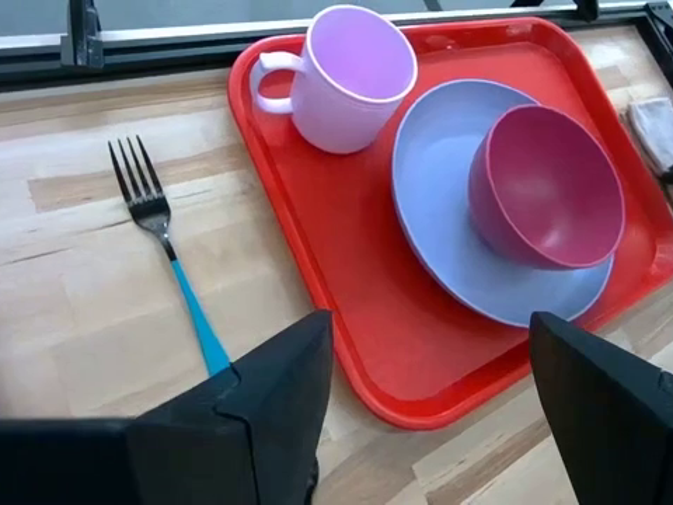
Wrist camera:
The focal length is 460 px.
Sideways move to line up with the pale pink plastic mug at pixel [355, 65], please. 0.046 meters left
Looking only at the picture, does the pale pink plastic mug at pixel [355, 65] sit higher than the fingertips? yes
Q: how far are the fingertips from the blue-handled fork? 0.293 meters
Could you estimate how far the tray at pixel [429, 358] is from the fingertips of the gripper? 0.281 meters
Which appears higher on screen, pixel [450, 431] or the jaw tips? the jaw tips
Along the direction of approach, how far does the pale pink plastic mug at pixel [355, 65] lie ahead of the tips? 0.318 meters
